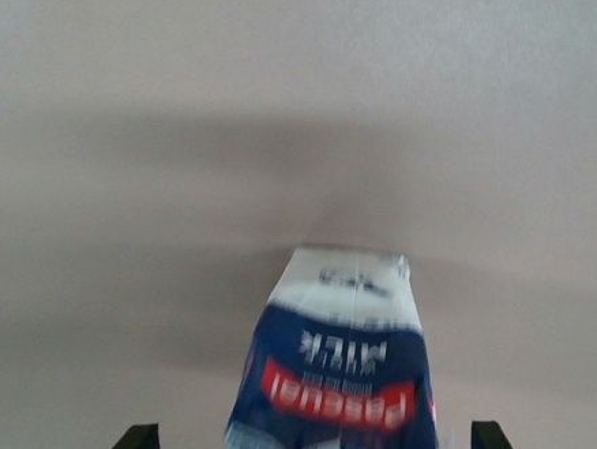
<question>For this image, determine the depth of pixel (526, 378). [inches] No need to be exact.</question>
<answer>roughly 13 inches</answer>
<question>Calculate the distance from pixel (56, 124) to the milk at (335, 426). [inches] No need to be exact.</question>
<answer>roughly 10 inches</answer>
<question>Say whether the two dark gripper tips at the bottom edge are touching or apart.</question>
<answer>The two gripper tips are apart.</answer>
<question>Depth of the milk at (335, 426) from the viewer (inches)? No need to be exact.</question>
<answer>roughly 6 inches</answer>
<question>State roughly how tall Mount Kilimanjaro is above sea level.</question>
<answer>About 5,895 metres</answer>
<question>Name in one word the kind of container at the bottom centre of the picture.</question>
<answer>Carton</answer>
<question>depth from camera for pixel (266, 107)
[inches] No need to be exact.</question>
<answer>roughly 12 inches</answer>
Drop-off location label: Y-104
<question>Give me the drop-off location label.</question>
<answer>The drop-off location label is Y-104.</answer>
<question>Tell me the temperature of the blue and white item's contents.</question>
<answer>I can't tell the temperature of its contents from a photo.</answer>
